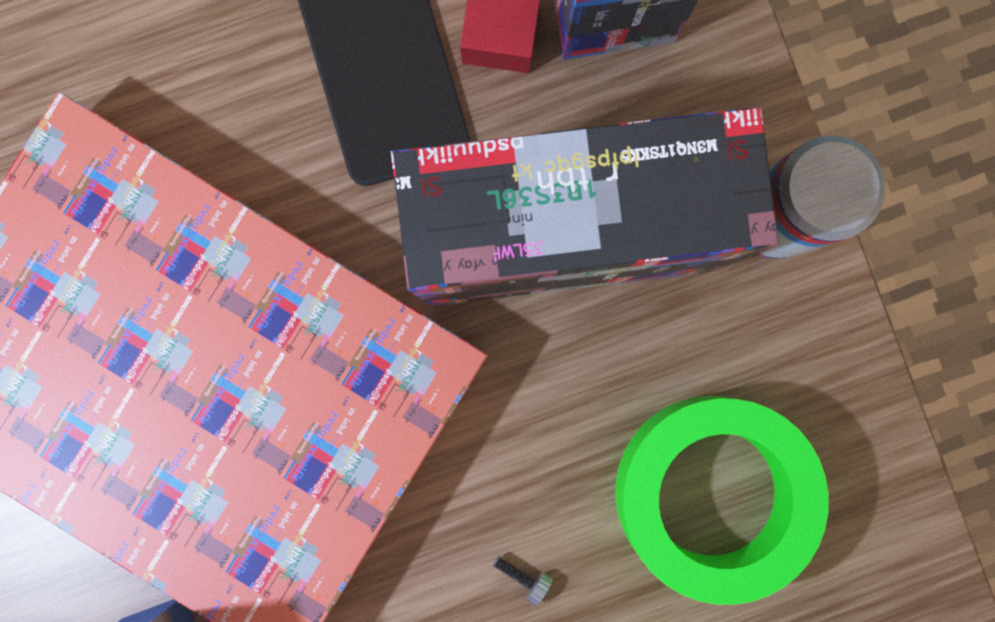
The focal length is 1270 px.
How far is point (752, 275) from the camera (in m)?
0.766
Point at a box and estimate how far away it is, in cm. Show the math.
Position in the image: (584, 206)
Opposite edges: (400, 230), (770, 185)
Size in pixels = √((770 - 400)² + (230 - 185)²) = 373 px
Actual size ≈ 16.7 cm
Depth = focal length × actual size / size in pixels = 1270 × 16.7 / 373 = 56.9 cm
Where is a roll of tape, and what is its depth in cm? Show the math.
Position in the image: (783, 527)
Opposite edges: (616, 480), (826, 521)
Size in pixels = √((826 - 616)² + (521 - 480)²) = 214 px
Actual size ≈ 11.9 cm
Depth = focal length × actual size / size in pixels = 1270 × 11.9 / 214 = 70.6 cm
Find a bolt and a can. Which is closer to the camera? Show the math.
Bolt: at (525, 580), depth ≈ 74.8 cm
Can: at (824, 194), depth ≈ 63.3 cm
Comparison: 63.3 < 74.8
Closer to the camera: can
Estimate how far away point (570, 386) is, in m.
0.763
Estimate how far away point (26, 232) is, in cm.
71.0
